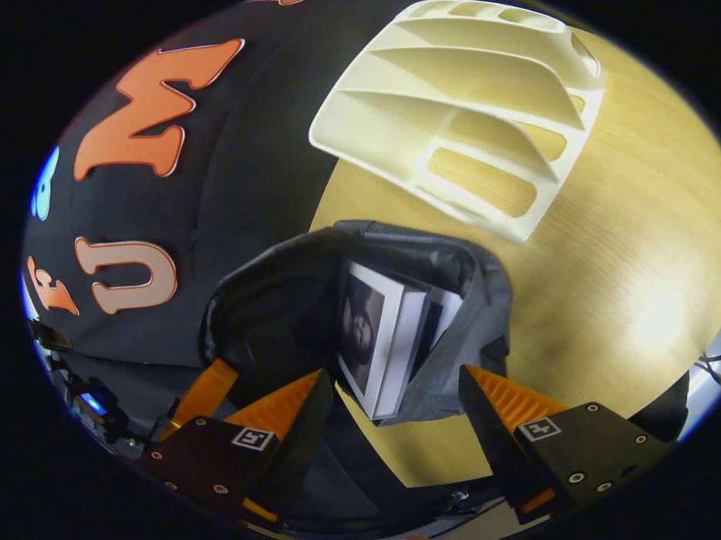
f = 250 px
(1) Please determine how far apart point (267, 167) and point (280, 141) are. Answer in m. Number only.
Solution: 0.073
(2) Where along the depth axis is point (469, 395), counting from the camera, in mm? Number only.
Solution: 111
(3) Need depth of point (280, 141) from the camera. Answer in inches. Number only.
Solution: 17.8
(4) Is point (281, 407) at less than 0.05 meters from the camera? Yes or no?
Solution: No
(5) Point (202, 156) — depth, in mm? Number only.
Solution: 370
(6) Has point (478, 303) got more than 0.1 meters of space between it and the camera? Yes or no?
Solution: Yes
